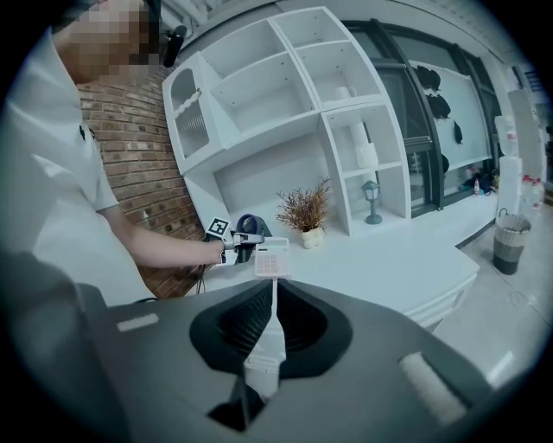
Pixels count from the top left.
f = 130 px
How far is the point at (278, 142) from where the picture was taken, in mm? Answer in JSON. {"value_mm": 649}
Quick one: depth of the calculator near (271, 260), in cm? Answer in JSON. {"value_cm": 41.1}
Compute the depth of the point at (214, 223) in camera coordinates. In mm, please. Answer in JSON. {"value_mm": 398}
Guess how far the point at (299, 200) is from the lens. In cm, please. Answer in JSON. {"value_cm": 52.3}
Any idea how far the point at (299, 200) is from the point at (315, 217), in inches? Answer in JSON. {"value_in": 3.9}
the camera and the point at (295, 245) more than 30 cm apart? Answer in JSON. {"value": true}
